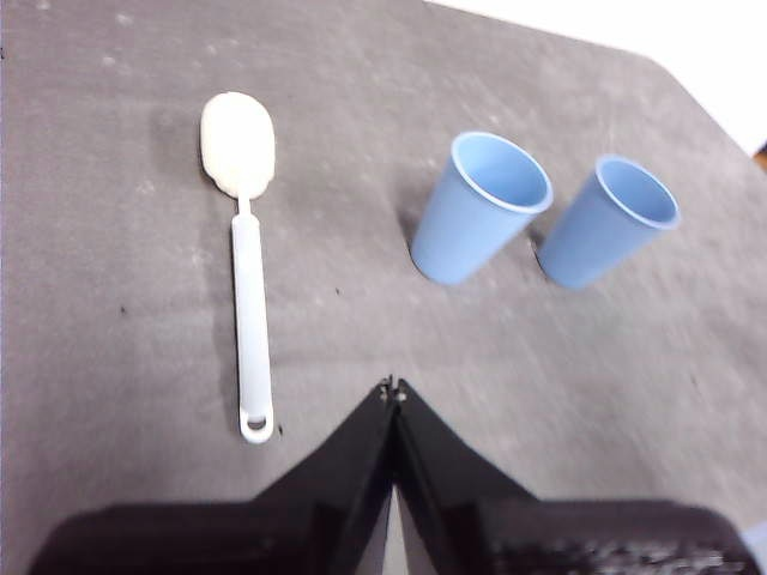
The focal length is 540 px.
Input: Left or right: which way does the cup travel to reach the handle in this shot?
Output: left
Input: To get the handle to the cup, which way does it have to go in the frame: down or up?
Output: up
Input: Would the gripper's fingertips be past the cup after a 20 cm push forward? Write 1 for yes and 0 for no.
Output: 0
